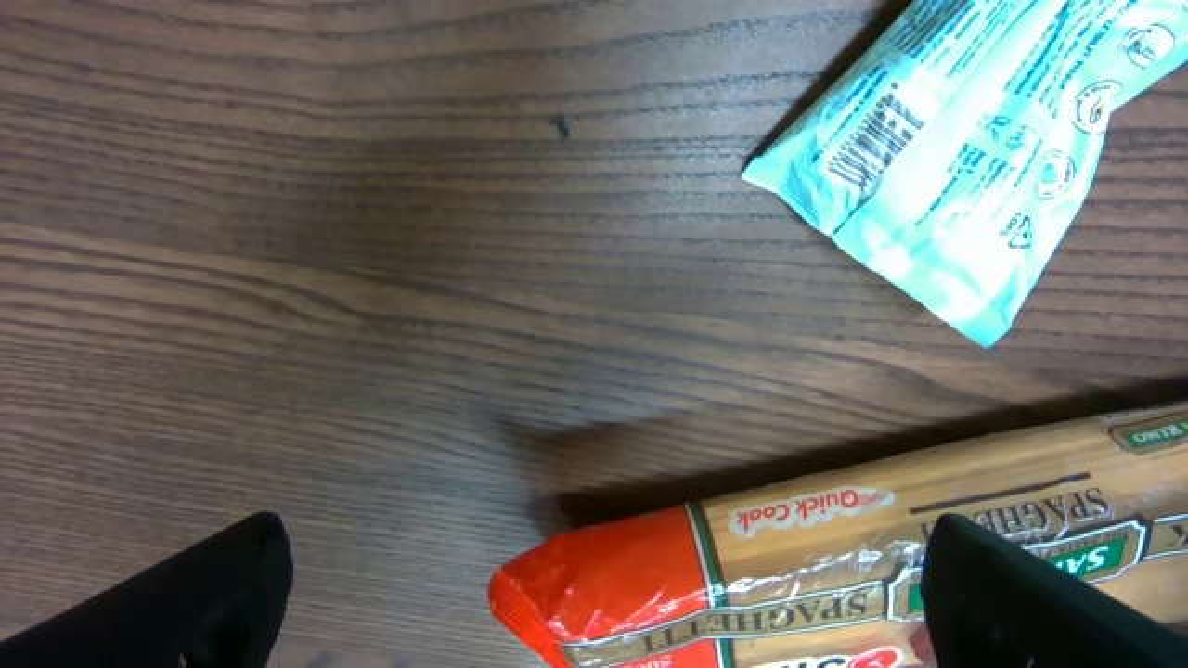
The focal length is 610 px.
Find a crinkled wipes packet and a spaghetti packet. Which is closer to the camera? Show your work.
Crinkled wipes packet: at (934, 164), depth ≈ 15.8 cm
Spaghetti packet: at (761, 578), depth ≈ 18.1 cm
Compare the depths: 15.8 < 18.1
Closer to the camera: crinkled wipes packet
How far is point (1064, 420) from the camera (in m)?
0.212
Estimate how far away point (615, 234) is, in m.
0.192
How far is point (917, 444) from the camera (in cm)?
21.5
